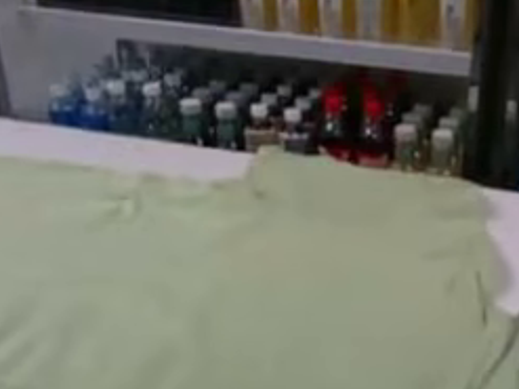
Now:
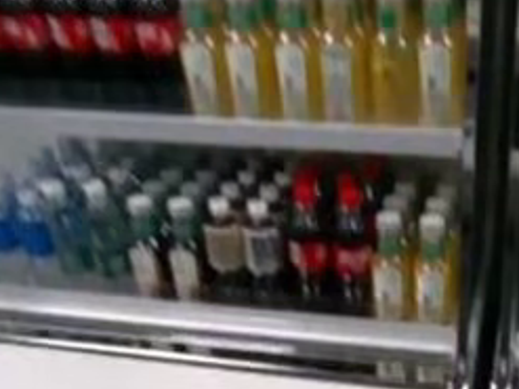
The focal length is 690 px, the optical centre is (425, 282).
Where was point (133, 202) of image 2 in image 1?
[184, 104]
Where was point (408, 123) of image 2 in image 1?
[427, 44]
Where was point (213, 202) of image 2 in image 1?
[254, 108]
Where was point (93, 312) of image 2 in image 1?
hidden
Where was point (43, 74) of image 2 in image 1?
out of view
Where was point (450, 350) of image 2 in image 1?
hidden
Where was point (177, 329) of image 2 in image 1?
hidden
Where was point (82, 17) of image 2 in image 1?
out of view
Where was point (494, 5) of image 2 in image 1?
out of view
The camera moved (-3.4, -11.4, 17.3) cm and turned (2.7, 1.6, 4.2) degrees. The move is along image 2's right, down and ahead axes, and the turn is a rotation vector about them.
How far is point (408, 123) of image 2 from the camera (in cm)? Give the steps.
In image 1: (427, 44)
Lens distortion: small
With the camera's turn undone = (427, 44) rotated by (-2.7, -1.6, -4.2) degrees = (392, 81)
Shift in y = 81 - 123 = -42 px
Pixels from centre = 81 - 282 = -201 px
Depth = (focal length * move down - pixels from centre * move ahead) / shift = (690 * (-11.4) - (-201) * 17.3) / (-42) = (-7866 - (-3477.3)) / (-42) = -4388.7 / (-42) = 104.5 cm
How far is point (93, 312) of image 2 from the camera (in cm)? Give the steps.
In image 1: hidden, so can't triangulate
Depth by eye ≈ 118.1 cm
